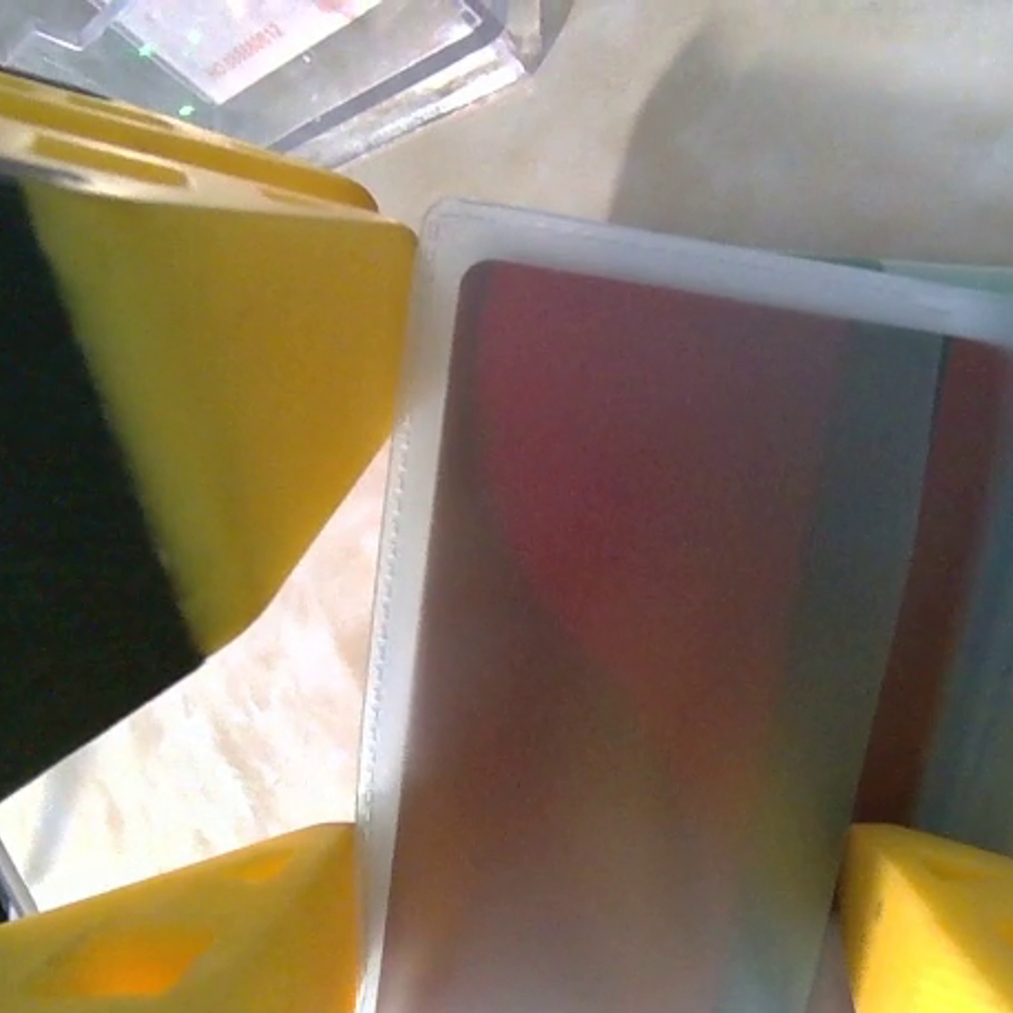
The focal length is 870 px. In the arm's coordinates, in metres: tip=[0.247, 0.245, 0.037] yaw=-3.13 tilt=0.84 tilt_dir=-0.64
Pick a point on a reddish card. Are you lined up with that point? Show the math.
Reddish card: at (649, 622)
Going straight down, the gripper lands at: (610, 869)
Offset right in the image ≈ 0.010 m
Offset up in the image ≈ 0.027 m
Image right, in the arm's axes = (cos(yaw), sin(yaw)) = (cos(-3.13), sin(-3.13)) = (-1.000, -0.012)
Image up, in the arm's axes = (-sin(yaw), cos(yaw)) = (0.012, -1.000)
Move = offset right · image right + offset up · image up = 0.010 · (-1.000, -0.012) + 0.027 · (0.012, -1.000) = (-0.010, -0.027) m
Goal = tip + move = (0.247, 0.245) + (-0.010, -0.027) = (0.237, 0.218) m
Length of the move = √((-0.010)² + (-0.027)²) = 0.029 m
Lined up (within 0.02 m)? 0.029 ≥ 0.02, so no
